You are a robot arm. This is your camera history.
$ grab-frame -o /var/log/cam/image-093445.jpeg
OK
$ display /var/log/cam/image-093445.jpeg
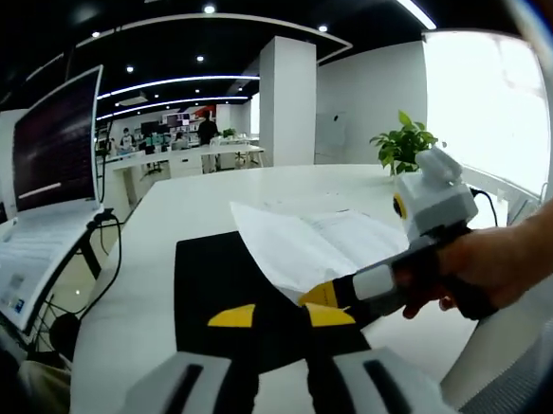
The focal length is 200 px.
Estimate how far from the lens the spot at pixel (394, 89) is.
2.14 m
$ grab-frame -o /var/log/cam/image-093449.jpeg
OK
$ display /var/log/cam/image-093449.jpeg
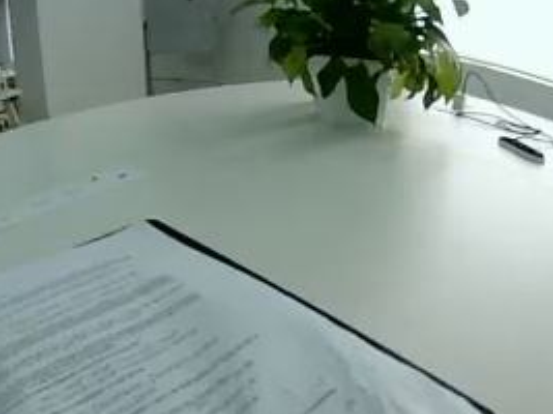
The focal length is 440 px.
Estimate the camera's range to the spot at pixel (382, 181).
0.51 m
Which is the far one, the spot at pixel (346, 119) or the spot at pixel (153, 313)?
the spot at pixel (346, 119)
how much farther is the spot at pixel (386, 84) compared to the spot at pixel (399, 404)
0.54 m
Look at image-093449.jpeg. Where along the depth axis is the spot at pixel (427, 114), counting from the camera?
1.02 m
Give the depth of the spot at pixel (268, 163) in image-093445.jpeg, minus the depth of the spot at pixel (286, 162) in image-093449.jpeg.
2.55 m
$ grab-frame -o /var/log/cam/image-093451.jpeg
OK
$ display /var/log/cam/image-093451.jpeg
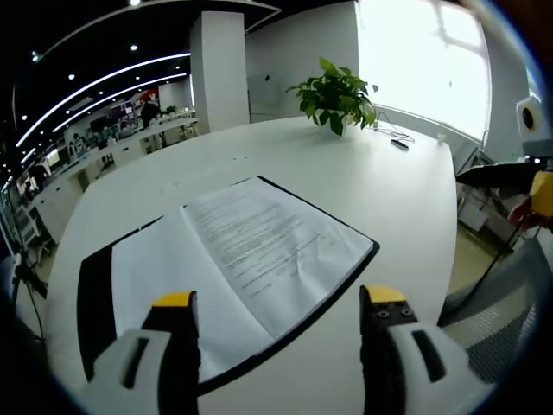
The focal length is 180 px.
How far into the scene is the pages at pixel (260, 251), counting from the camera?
0.23 m
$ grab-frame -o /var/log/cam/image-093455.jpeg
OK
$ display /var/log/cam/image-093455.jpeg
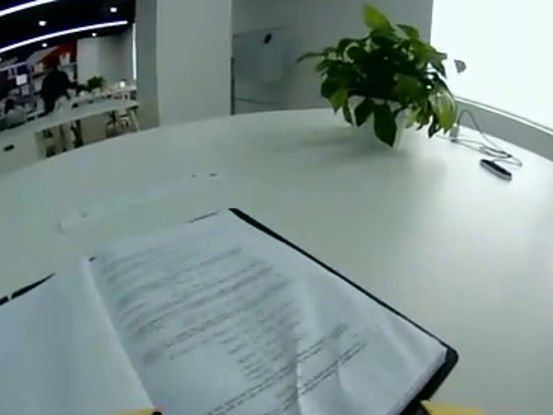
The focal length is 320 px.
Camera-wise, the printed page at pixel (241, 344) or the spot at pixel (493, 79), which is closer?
the printed page at pixel (241, 344)
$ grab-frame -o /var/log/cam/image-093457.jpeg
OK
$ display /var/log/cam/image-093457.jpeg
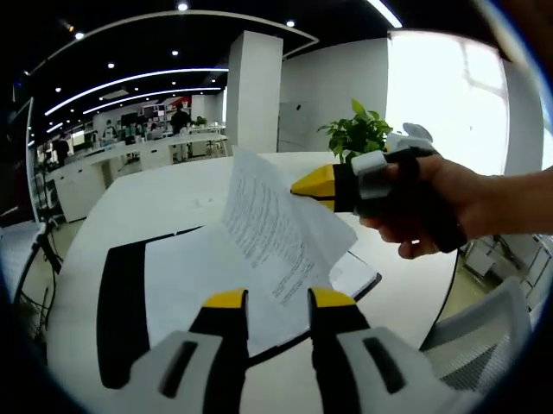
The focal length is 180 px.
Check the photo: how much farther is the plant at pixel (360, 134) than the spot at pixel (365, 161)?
0.59 m
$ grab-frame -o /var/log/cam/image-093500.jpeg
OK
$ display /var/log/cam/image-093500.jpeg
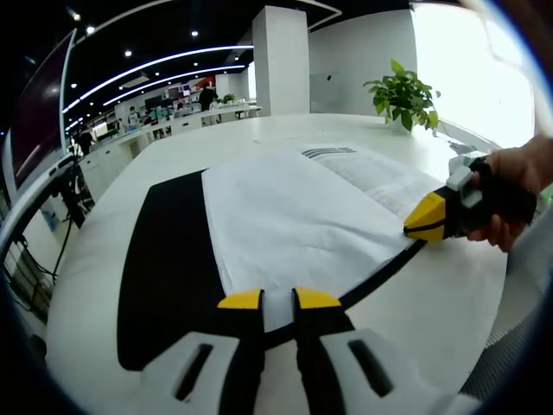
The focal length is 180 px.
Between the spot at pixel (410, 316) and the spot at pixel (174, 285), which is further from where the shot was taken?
the spot at pixel (174, 285)
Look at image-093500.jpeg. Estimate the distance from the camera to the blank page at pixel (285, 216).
0.19 m
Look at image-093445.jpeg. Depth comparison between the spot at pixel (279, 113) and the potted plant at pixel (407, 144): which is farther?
the spot at pixel (279, 113)
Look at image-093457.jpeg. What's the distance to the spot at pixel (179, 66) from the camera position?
3.24 m
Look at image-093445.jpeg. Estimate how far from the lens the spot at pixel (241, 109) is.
6.42 m
